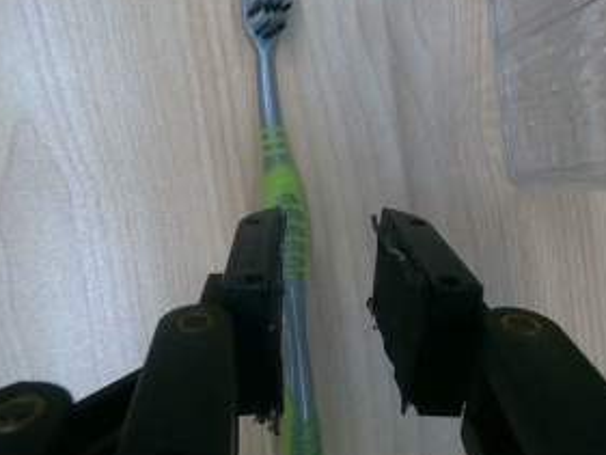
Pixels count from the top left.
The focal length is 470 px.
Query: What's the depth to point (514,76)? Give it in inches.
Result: Roughly 6.1in from the viewpoint.
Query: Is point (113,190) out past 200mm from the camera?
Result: no
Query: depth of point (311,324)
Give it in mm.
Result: 157mm, roughly.
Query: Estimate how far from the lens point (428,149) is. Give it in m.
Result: Approximately 0.160m.
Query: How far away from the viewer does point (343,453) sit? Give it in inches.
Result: Somewhere near 6.3in.
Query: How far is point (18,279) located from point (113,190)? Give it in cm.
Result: It's about 4.0cm.
